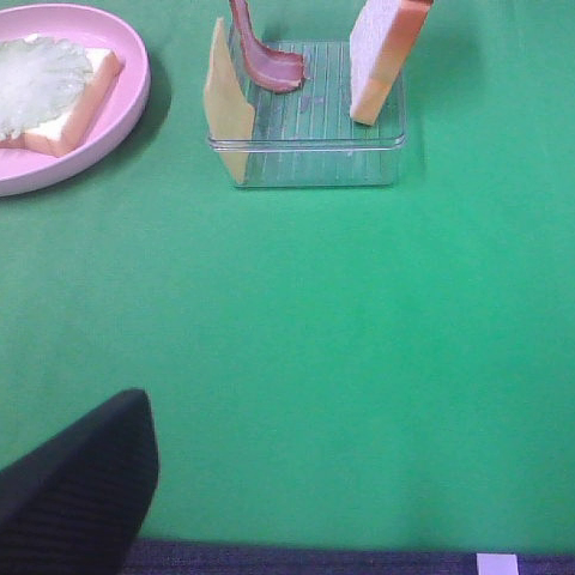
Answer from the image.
Input: sideways offset the bacon strip vs gripper
Round it.
Output: Left: 7 centimetres
Input: The bacon strip: does the gripper go up or down in its camera picture to point straight at it?
Output: Up
Input: How far in front of the end effector tip, along its axis, is the bacon strip? Round it.
Output: 43 centimetres
Input: how far is the pink plate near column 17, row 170 away from the gripper tips
Round it.
Output: 42 centimetres
